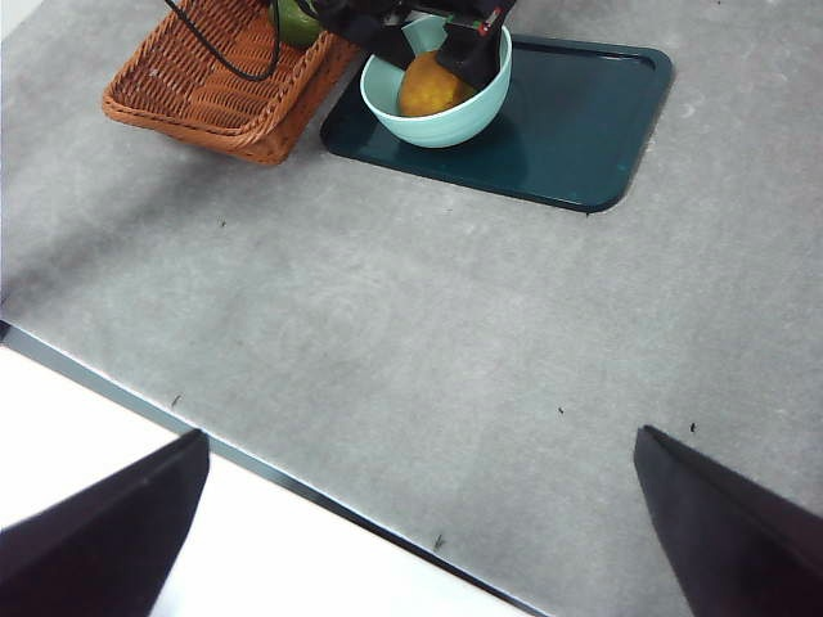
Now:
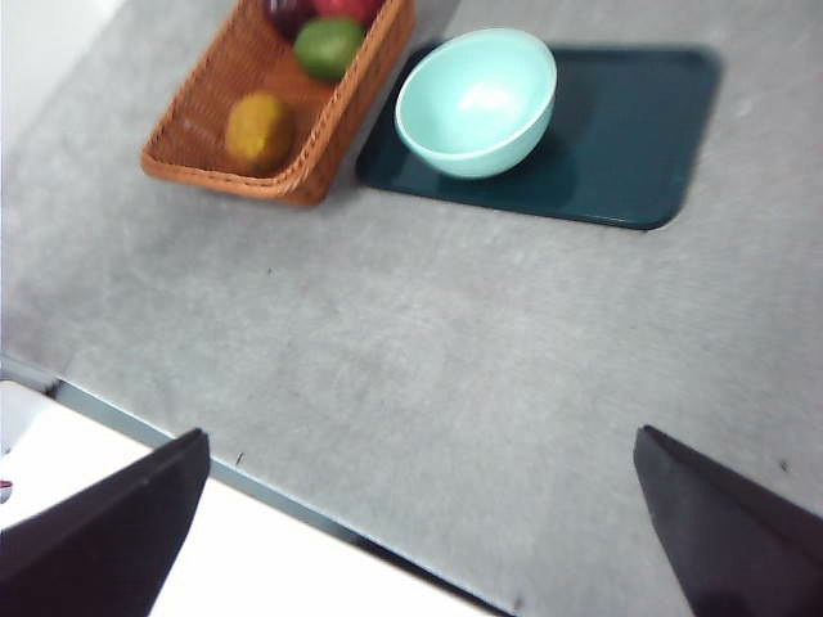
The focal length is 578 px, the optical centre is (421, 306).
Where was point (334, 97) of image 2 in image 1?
[306, 57]
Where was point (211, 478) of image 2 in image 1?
[144, 419]
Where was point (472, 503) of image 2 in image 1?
[404, 451]
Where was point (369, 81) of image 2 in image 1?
[341, 50]
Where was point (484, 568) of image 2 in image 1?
[409, 511]
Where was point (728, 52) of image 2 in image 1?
[679, 59]
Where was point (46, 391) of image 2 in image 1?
out of view
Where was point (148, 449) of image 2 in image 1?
[81, 388]
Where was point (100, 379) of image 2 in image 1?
[37, 317]
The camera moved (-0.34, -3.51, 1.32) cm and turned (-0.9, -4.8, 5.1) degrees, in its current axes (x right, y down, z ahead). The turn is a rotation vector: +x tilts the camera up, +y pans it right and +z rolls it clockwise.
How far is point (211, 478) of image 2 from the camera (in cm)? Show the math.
In image 1: (144, 419)
Lens distortion: small
With the camera's turn undone = (144, 419) rotated by (0.9, 4.8, -5.1) degrees = (212, 427)
Disparity in y = 427 - 478 = -51 px
Pixels from centre = 427 - 306 = 121 px
Depth = (focal length * move down - pixels from centre * move ahead) / disparity = (578 * (-3.51) - 121 * 1.32) / (-51) = (-2028.78 - 159.72) / (-51) = -2188.5 / (-51) = 42.9 cm
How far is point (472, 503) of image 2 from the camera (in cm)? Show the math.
In image 1: (404, 451)
Lens distortion: small
With the camera's turn undone = (404, 451) rotated by (0.9, 4.8, -5.1) degrees = (465, 440)
Disparity in y = 440 - 503 = -63 px
Pixels from centre = 440 - 306 = 134 px
Depth = (focal length * move down - pixels from centre * move ahead) / disparity = (578 * (-3.51) - 134 * 1.32) / (-63) = (-2028.78 - 176.88) / (-63) = -2205.66 / (-63) = 35.0 cm
